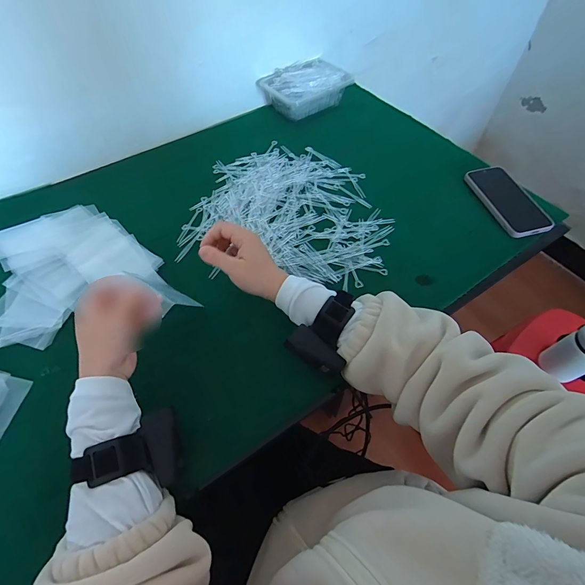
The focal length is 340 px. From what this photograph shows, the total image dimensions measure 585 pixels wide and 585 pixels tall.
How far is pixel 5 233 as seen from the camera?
521 millimetres

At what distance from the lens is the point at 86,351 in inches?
13.90

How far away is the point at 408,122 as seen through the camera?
26.78 inches

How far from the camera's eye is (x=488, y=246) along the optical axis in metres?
0.560

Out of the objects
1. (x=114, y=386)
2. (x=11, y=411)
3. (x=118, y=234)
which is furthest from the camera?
(x=118, y=234)

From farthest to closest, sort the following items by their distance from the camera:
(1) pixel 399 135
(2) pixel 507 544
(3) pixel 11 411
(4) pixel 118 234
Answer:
(1) pixel 399 135 > (4) pixel 118 234 > (3) pixel 11 411 > (2) pixel 507 544

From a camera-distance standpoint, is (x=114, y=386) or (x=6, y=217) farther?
(x=6, y=217)

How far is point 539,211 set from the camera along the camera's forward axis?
0.552m

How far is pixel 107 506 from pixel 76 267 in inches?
13.76

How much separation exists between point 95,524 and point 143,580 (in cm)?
6.2

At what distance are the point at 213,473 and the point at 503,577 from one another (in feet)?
1.261

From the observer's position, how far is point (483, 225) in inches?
21.97

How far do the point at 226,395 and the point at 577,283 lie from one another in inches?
59.54

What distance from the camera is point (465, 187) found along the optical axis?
1.941 feet

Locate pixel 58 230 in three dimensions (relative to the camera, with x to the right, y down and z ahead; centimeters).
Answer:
(-37.4, -9.9, 53.9)

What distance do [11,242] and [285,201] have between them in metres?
0.434

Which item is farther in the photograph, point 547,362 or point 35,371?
point 547,362

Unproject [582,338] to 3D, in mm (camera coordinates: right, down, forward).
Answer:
(535, 84, 620)

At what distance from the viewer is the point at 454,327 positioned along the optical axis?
1.261 feet

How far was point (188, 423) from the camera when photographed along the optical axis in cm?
47.7

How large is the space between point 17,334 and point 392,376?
486 millimetres

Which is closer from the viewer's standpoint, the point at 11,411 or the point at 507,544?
the point at 507,544

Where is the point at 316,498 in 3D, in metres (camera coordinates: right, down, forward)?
(0.033, 0.288, 0.471)
